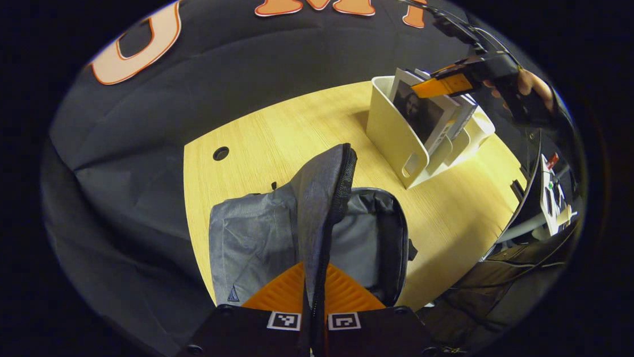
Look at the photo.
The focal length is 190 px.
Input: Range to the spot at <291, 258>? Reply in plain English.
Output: About 30.2 centimetres.
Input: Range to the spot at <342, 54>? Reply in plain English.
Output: About 50.6 centimetres.
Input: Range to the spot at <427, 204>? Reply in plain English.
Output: About 38.1 centimetres.
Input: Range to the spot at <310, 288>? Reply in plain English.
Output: About 8.8 centimetres.
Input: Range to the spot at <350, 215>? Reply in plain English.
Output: About 34.8 centimetres.
